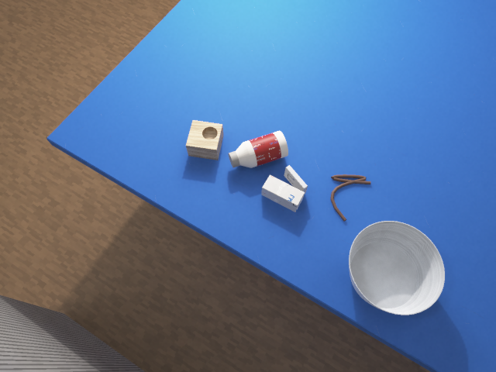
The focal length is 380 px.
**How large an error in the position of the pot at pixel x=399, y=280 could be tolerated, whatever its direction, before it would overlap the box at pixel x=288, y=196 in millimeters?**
118 millimetres

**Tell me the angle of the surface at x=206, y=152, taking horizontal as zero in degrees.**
89°

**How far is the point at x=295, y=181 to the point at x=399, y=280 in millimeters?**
253 millimetres

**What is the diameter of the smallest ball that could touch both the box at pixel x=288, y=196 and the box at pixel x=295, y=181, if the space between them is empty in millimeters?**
5 millimetres

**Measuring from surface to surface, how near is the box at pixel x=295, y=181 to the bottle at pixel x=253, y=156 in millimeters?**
26 millimetres

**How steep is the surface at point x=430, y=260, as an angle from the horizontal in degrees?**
76°

